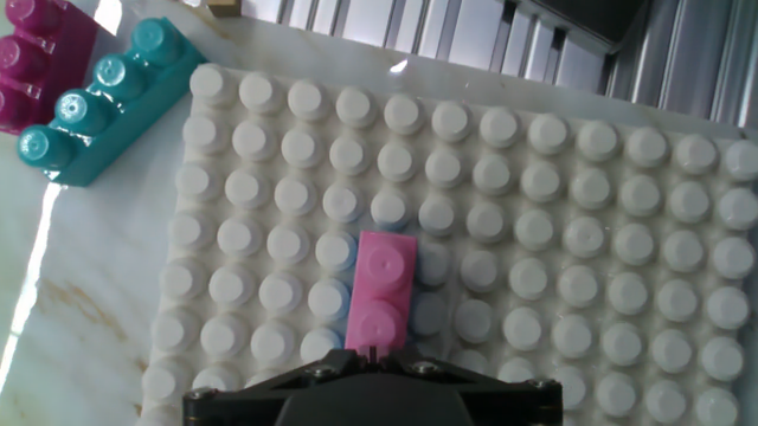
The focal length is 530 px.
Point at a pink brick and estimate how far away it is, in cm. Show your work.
Location: (385, 288)
Endpoints: (352, 292), (410, 299)
Span in the image = sqrt((410 - 352)^2 + (299 - 292)^2) = 58 px
Actual span ≈ 3.1 cm
Depth = focal length * actual span / span in the image = 530 * 3.1 / 58 = 28.3 cm
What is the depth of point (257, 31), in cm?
39.5
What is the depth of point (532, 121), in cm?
35.4
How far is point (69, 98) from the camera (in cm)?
33.2
